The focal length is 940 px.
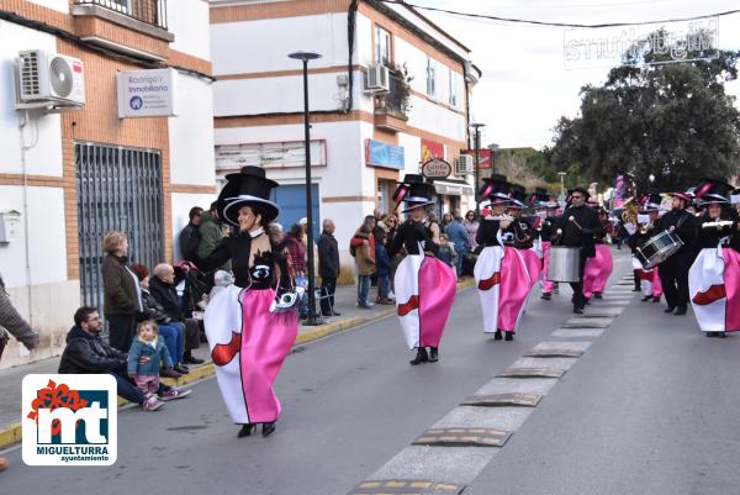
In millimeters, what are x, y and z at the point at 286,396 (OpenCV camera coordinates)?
(-804, 1441, 9094)

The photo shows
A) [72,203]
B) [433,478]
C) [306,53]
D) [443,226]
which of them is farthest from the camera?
[443,226]

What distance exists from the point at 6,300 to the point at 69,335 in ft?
5.52

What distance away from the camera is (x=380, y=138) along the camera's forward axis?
25.3 m

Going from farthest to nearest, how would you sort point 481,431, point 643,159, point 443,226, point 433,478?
point 643,159 > point 443,226 > point 481,431 > point 433,478

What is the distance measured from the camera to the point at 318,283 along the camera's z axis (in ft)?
71.8

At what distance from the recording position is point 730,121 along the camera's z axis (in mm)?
43312

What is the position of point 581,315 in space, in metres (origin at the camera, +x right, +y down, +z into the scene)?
(3.34, 1.07, 14.86)

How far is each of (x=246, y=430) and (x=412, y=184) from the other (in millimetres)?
4292

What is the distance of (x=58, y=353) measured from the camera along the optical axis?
39.8ft

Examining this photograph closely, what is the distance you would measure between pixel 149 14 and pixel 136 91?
168 centimetres

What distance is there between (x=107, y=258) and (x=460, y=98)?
26.3 m

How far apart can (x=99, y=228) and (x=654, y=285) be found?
9.36 metres

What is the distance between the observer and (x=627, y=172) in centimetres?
4472

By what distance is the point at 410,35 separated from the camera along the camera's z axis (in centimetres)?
2786

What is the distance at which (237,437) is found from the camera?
740cm

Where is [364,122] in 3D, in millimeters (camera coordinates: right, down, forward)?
(-141, -3167, 23953)

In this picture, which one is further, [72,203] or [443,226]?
[443,226]

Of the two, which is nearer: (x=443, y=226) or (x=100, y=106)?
(x=100, y=106)

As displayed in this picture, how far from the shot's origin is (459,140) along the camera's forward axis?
1344 inches

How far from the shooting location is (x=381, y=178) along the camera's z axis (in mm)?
25719

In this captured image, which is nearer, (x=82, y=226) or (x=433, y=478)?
(x=433, y=478)

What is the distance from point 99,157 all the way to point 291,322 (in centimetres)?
688
